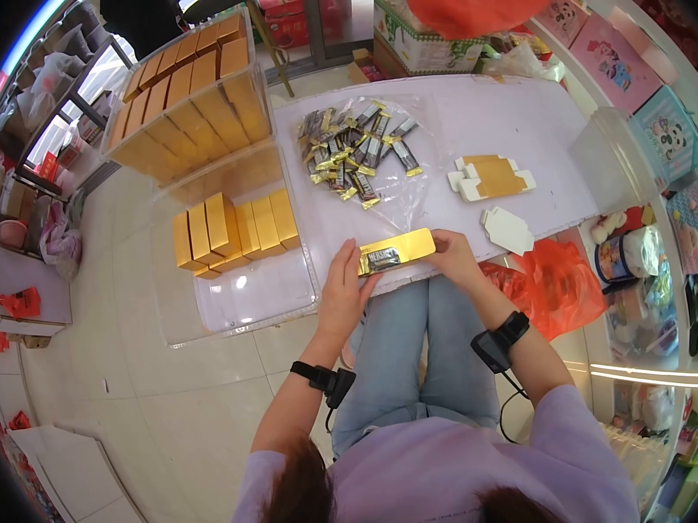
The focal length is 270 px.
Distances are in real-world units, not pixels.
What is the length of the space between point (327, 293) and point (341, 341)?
79 millimetres

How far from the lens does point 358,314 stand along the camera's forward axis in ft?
1.353

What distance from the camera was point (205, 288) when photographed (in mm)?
468

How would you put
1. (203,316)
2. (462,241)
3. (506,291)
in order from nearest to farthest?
1. (462,241)
2. (203,316)
3. (506,291)

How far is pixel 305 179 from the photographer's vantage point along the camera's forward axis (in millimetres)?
496

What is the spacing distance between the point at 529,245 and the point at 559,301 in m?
0.592

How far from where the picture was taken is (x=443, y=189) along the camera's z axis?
486 mm

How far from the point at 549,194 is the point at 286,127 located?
62.3 centimetres

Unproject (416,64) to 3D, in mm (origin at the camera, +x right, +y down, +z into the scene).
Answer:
(241, -732, 773)

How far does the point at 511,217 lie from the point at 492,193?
64 millimetres

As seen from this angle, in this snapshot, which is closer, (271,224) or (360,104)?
(271,224)

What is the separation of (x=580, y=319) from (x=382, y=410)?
2.845 feet

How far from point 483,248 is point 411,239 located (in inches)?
6.41

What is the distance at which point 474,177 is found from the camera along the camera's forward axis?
47.0cm

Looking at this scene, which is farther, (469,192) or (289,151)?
(289,151)

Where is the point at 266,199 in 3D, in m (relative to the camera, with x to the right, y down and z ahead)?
(-0.145, -0.109, 0.449)

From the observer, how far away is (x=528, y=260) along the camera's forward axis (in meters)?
0.901

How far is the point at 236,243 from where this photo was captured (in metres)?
0.434

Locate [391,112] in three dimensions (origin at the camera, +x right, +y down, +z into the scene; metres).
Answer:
(0.091, -0.331, 0.521)

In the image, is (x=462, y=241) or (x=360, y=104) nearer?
(x=462, y=241)

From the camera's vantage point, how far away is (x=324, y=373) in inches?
14.89

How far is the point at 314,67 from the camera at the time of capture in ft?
3.915

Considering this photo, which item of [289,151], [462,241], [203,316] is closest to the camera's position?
[462,241]
